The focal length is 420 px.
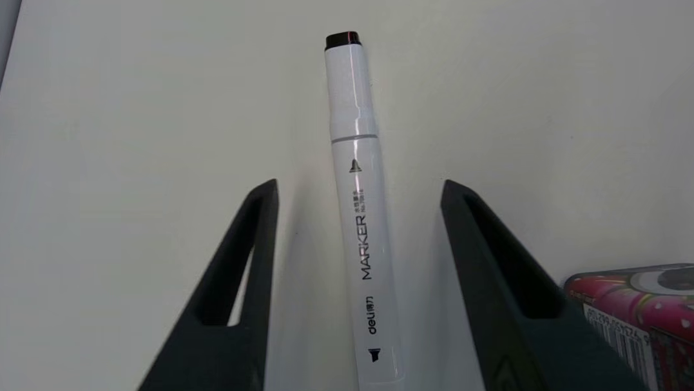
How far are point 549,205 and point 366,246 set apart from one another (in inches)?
2.52

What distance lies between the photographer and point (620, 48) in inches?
5.63

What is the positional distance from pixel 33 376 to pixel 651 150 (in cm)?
25.7

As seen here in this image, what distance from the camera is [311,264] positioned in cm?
15.5

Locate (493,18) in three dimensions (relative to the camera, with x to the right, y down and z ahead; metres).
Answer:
(0.051, -0.062, 0.150)

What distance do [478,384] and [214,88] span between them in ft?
0.48

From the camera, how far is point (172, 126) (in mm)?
166

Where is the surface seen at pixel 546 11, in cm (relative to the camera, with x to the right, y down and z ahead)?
(6.8, -6.3, 14.7)

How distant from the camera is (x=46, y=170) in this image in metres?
0.17

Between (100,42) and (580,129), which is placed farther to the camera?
(100,42)

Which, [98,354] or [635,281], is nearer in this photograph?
[635,281]

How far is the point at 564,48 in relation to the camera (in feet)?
0.48

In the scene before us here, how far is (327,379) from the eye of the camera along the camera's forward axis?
15.2 centimetres

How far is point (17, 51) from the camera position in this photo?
0.18 metres

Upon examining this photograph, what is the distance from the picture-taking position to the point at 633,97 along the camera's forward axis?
0.465ft

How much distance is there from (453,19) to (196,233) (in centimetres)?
12.6

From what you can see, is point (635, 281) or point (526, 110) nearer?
point (635, 281)

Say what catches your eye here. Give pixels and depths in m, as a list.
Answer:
- marker [359,220]: 0.141 m
